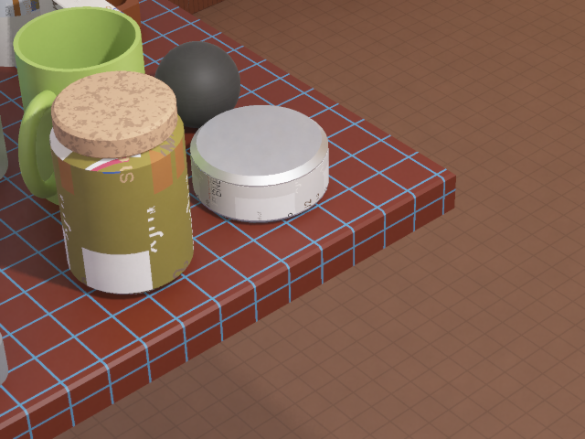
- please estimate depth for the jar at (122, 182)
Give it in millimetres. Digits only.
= 789
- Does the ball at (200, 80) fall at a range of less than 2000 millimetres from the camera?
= yes
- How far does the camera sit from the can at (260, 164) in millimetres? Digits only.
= 883
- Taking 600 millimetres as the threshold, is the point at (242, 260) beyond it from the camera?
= yes
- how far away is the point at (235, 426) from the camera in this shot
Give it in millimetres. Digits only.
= 1690
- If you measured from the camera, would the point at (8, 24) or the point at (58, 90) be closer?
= point at (58, 90)
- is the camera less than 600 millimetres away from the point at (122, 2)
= no
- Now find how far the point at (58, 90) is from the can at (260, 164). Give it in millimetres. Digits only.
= 127
